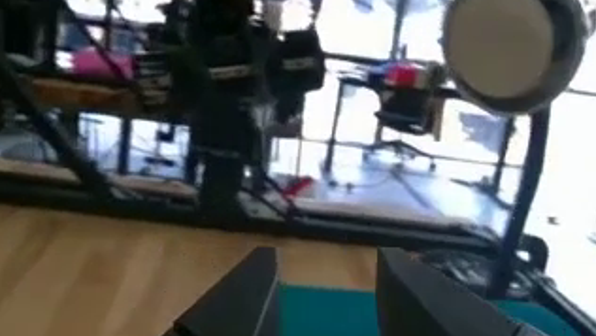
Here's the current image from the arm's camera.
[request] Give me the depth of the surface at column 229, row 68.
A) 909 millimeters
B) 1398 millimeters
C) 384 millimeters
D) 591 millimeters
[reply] D) 591 millimeters
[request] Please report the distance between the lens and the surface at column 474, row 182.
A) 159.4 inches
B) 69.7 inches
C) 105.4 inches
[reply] A) 159.4 inches
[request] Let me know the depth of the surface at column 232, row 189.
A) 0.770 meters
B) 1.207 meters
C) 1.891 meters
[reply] A) 0.770 meters
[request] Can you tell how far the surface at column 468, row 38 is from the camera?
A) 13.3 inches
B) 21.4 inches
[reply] B) 21.4 inches
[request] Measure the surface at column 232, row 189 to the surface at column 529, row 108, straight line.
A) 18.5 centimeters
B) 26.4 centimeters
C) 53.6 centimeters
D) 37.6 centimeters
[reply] D) 37.6 centimeters
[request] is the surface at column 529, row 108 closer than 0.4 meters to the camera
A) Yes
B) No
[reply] B) No
